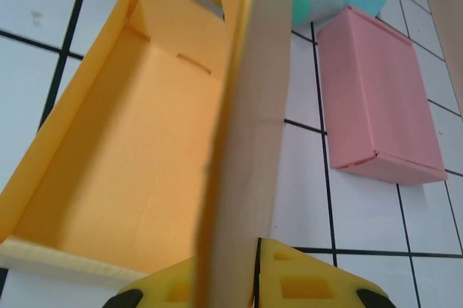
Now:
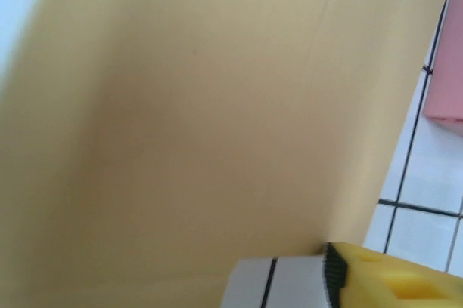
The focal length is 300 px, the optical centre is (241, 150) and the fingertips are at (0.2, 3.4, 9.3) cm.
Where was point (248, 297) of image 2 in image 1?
out of view
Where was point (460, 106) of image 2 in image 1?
[352, 152]
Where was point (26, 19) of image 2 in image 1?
out of view
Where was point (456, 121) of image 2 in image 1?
[355, 165]
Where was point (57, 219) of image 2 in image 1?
out of view
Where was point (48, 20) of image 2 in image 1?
out of view
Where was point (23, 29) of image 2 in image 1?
out of view
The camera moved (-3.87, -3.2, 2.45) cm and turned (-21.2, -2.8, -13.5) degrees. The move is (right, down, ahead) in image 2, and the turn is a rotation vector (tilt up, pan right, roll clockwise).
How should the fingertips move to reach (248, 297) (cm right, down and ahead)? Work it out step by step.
Same point in image 1: out of view, so can't triangulate
Depth by eye ≈ 15.7 cm
Right of the camera = (x − centre x) × depth ÷ focal length = (248 − 241) × 15.7 ÷ 300 = 0.4 cm
Down from the camera = (y − centre y) × depth ÷ focal length = (297 − 150) × 15.7 ÷ 300 = 7.7 cm
From the fingertips = (right, down, depth) − fingertips = (0.4, 7.7, 15.7) − (0.2, 3.4, 9.3) = (0.2, 4.3, 6.4) cm
Would the fingertips close on that exact spot? no
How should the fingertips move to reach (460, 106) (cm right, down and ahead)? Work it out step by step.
Same point in image 1: (352, 152)
Lens distortion: small
With the camera's turn undone = (352, 152) rotated by (21.2, 2.8, 13.5) degrees = (385, 67)
Parallax in x = 385 − 460 = -75 px
Pixels from centre = 385 − 241 = 144 px
Depth = (focal length × move right − pixels from centre × move ahead) ÷ parallax = (300 × (-3.87) − 144 × 2.45) ÷ (-75) = (-1161 − 352.8) ÷ (-75) = -1513.8 ÷ (-75) = 20.2 cm
Right of the camera = (x − centre x) × depth ÷ focal length = (460 − 241) × 20.2 ÷ 300 = 14.7 cm
Down from the camera = (y − centre y) × depth ÷ focal length = (106 − 150) × 20.2 ÷ 300 = -3.0 cm
From the fingertips = (right, down, depth) − fingertips = (14.7, -3.0, 20.2) − (0.2, 3.4, 9.3) = (14.5, -6.4, 10.9) cm
Would the fingertips close on that exact spot? no
